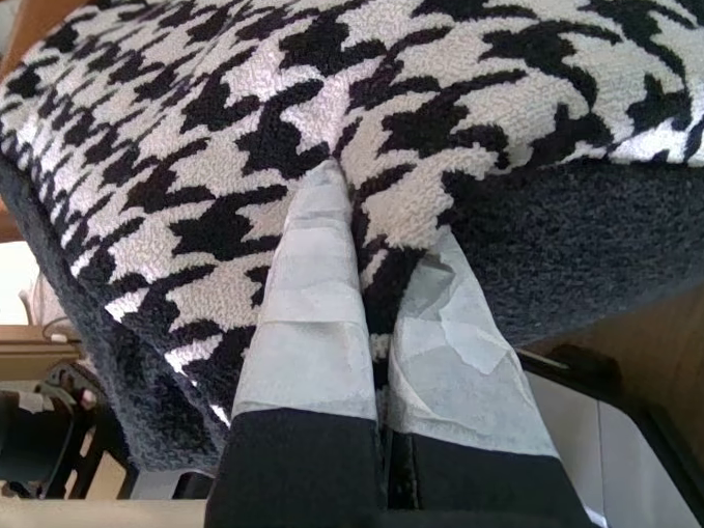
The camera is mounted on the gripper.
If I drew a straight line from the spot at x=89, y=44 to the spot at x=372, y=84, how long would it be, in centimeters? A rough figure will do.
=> ~12 centimeters
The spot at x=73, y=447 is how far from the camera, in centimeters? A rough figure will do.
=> ~65 centimeters
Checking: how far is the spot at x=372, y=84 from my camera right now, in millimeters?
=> ~139 millimeters
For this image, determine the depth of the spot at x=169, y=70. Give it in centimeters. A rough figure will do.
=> ~18 centimeters
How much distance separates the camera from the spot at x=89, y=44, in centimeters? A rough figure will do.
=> ~21 centimeters
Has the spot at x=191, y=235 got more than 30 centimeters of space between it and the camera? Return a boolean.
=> false
